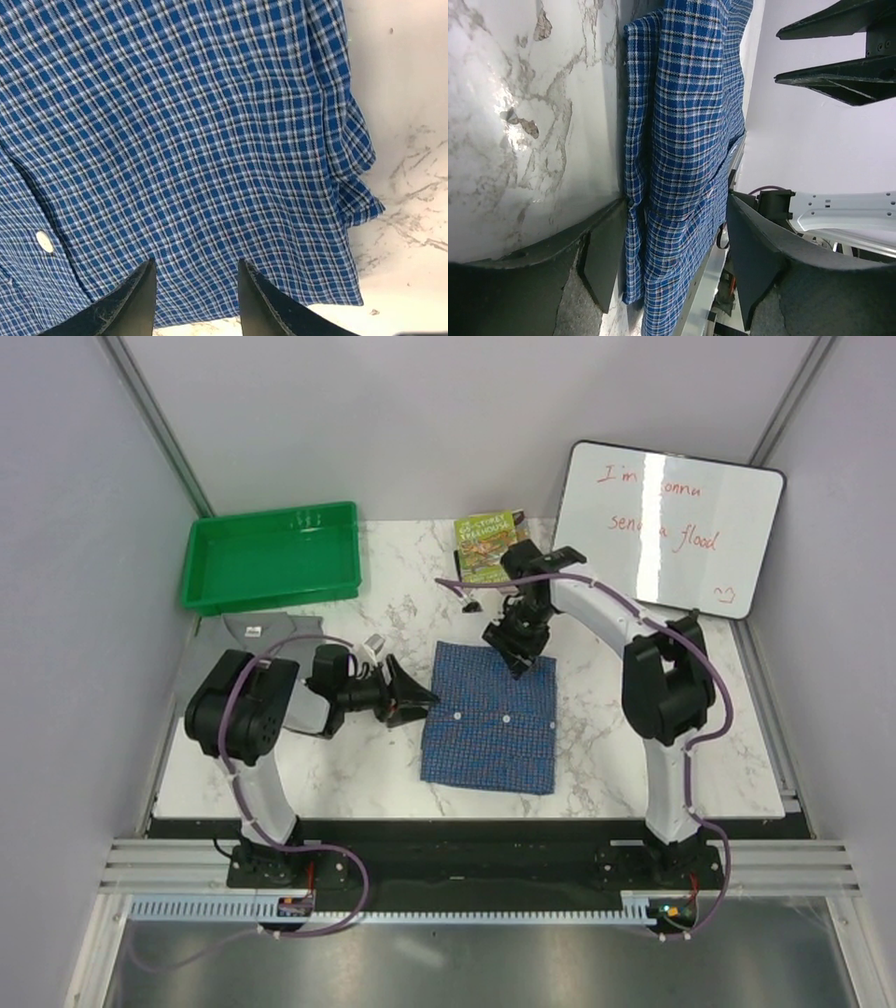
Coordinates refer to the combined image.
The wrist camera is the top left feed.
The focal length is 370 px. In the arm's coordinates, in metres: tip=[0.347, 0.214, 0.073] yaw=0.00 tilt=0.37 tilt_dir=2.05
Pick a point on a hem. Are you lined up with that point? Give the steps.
Hem: pixel (199, 314)
Going straight down, the gripper lands at: (211, 218)
Error right in the picture ≈ -0.007 m
Error up in the picture ≈ -0.071 m
Picture right, in the arm's axes = (cos(yaw), sin(yaw)) = (cos(0.00), sin(0.00)) = (1.000, 0.000)
Picture up, in the arm's axes = (-sin(yaw), cos(yaw)) = (0.000, 1.000)
Move = error right × picture right + error up × picture up = -0.007 × (1.000, 0.000) + (-0.071) × (0.000, 1.000) = (-0.007, -0.071) m
Target = tip + move = (0.347, 0.214) + (-0.007, -0.071) = (0.340, 0.143) m
Length of the move = √((-0.007)² + (-0.071)²) = 0.071 m
Lined up (within 0.02 m)? 0.071 ≥ 0.02, so no
